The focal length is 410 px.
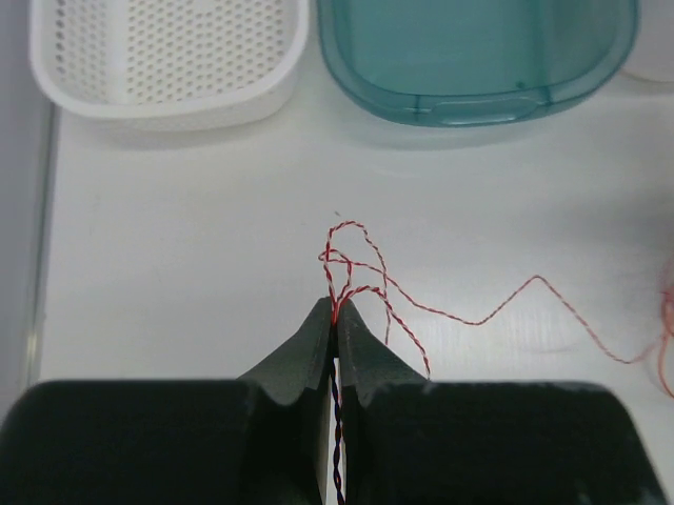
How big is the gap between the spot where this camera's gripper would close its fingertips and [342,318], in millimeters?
31

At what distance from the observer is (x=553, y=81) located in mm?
391

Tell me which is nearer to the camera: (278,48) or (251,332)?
(251,332)

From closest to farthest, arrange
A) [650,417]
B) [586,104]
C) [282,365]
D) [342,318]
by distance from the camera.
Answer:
[282,365] < [342,318] < [650,417] < [586,104]

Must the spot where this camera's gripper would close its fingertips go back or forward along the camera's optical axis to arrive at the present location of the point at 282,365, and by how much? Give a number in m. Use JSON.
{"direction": "back", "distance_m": 0.064}

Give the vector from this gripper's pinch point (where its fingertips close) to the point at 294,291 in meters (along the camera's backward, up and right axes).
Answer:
(-0.237, -0.014, -0.040)

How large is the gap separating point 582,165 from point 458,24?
0.614 ft

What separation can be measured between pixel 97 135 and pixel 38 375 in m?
0.25

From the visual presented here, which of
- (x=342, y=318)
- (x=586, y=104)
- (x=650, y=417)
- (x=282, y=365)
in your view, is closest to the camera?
(x=282, y=365)

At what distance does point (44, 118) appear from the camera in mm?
466

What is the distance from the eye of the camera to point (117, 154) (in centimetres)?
42.2

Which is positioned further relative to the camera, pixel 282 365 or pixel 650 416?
pixel 650 416

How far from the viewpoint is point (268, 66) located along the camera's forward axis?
1.372 ft

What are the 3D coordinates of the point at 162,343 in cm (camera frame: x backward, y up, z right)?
(-38.9, -8.0, -16.7)

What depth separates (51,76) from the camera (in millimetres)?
344

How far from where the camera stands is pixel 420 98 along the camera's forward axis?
319mm

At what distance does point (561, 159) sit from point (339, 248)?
0.741ft

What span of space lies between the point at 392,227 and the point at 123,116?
0.25 metres

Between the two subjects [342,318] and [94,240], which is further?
[94,240]

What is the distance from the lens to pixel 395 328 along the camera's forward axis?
37.4cm

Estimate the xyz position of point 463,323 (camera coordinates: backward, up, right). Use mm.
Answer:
(-371, -58, 112)

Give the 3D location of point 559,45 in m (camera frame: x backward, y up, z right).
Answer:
(-0.396, 0.207, 0.213)

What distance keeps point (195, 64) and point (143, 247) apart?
7.73 inches

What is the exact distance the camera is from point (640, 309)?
36.2cm

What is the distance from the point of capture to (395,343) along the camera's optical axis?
37.3 centimetres

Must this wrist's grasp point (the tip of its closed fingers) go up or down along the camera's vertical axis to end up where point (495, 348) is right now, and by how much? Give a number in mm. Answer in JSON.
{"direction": "down", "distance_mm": 63}

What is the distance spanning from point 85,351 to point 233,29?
14.02 inches
